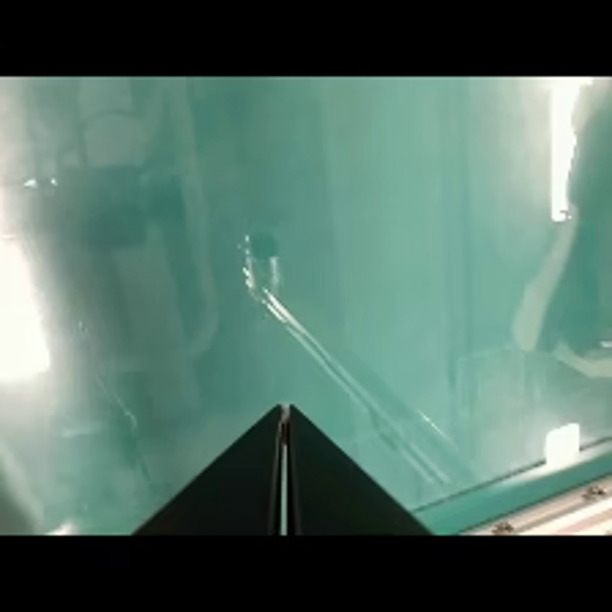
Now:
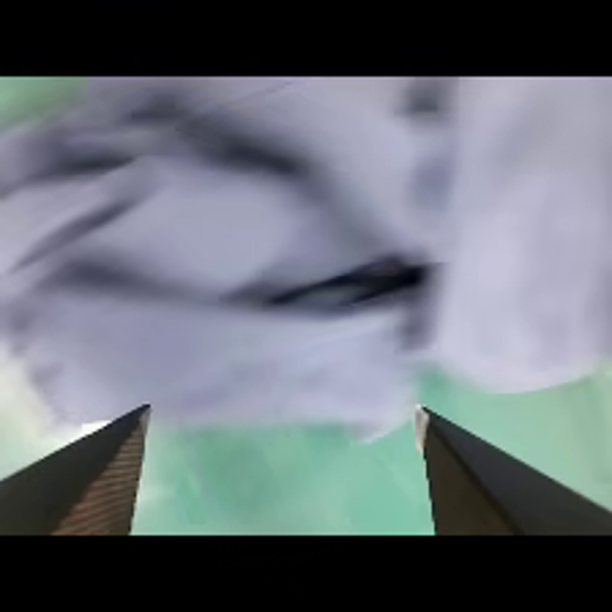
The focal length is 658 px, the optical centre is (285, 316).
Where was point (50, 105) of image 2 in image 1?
out of view
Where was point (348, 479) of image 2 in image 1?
[405, 276]
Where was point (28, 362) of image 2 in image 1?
out of view
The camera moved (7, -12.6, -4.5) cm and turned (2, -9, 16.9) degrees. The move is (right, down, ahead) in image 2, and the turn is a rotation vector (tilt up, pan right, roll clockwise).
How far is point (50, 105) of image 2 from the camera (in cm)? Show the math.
Same point in image 1: out of view, so can't triangulate
Estimated depth: about 28.6 cm
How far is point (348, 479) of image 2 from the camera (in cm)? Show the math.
Same point in image 1: (405, 276)
Lens distortion: small
Corrected for the turn = (405, 276) rotated by (-2, 9, -16.9) degrees = (500, 248)
Shift in y = 248 - 479 = -231 px
Pixels from centre = 248 - 316 = -68 px
Depth = (focal length * move down - pixels from centre * move ahead) / shift = (658 * (-12.6) - (-68) * (-4.5)) / (-231) = (-8290.8 - 306) / (-231) = -8596.8 / (-231) = 37.2 cm
